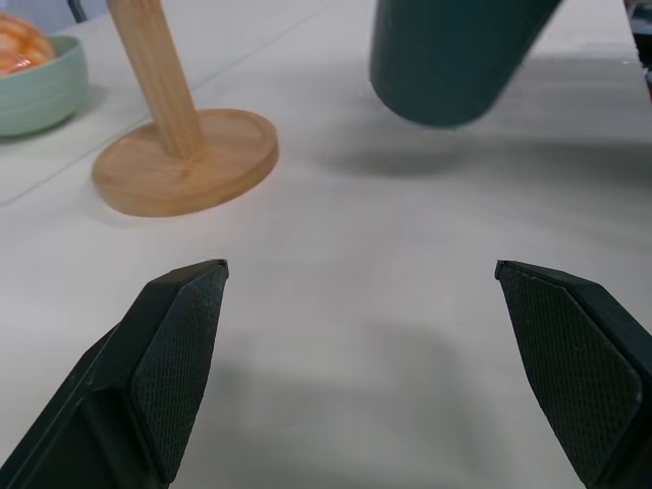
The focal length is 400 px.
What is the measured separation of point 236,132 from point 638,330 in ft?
0.869

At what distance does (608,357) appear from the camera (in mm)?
64

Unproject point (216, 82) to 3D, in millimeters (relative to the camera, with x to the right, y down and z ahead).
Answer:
(-105, -157, 383)

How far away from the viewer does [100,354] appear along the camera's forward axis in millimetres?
63

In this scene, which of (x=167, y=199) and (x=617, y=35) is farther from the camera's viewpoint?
(x=617, y=35)

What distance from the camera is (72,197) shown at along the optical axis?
263mm

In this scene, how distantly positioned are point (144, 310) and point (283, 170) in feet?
0.663

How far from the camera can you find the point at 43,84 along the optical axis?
30.4 cm

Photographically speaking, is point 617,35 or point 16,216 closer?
point 16,216

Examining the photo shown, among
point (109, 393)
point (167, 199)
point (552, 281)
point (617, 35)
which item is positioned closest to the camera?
point (109, 393)

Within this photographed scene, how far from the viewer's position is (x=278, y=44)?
46.2cm

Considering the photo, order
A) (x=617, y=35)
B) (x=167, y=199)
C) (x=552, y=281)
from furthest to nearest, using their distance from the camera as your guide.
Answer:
(x=617, y=35)
(x=167, y=199)
(x=552, y=281)

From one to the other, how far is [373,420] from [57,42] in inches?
15.96

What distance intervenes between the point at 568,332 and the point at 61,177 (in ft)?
1.047

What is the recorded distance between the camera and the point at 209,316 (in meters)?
0.088

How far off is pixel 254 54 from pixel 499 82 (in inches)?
13.13

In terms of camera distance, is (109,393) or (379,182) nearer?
(109,393)

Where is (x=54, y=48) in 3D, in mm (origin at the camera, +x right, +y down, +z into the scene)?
(-236, -172, 345)

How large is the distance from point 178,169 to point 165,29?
81 millimetres

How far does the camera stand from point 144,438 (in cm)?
6.2

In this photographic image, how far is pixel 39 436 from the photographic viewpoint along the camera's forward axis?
53mm

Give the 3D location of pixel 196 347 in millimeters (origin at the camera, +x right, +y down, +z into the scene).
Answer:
(-25, 20, 79)

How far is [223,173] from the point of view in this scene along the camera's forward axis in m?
0.247
